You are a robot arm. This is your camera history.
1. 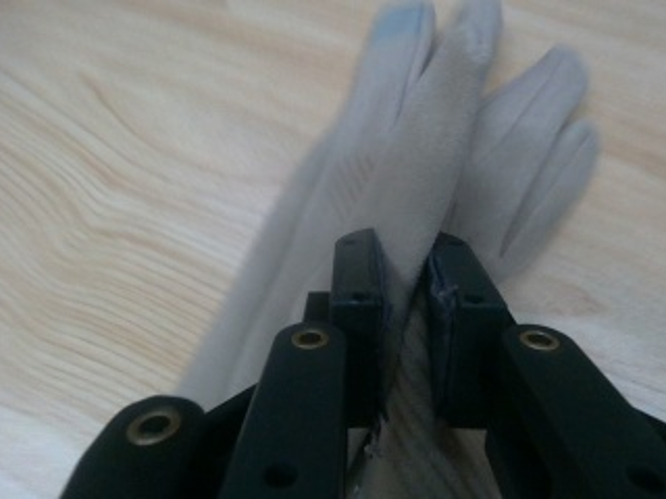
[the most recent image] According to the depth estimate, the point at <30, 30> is 18.5 cm from the camera.
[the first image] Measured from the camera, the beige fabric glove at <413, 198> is 10.8 cm away.
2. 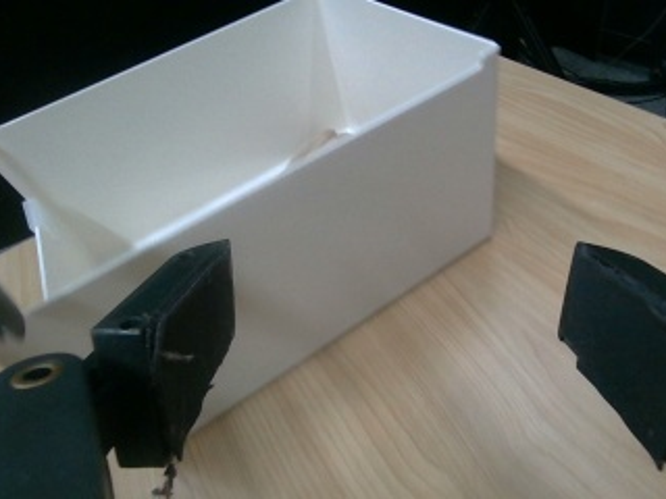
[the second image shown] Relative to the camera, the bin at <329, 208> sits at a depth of 23.8 cm.
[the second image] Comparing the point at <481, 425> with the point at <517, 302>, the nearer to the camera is the point at <481, 425>.
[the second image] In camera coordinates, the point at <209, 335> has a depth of 8.4 cm.
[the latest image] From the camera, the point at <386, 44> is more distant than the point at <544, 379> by 7.0 cm.
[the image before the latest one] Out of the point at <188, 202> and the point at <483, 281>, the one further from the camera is the point at <188, 202>.
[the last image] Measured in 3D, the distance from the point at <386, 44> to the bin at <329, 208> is 16.4 cm.
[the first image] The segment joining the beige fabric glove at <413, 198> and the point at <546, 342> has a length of 4.8 cm.
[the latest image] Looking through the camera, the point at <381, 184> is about 24.7 cm away.
